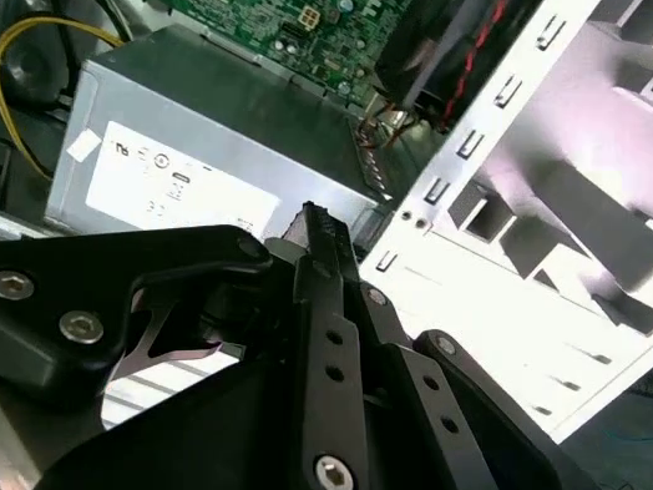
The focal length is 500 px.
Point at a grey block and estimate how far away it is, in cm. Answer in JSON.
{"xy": [641, 261], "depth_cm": 25.3}
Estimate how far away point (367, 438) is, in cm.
7.8
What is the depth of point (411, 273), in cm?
41.8
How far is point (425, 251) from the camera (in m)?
0.406
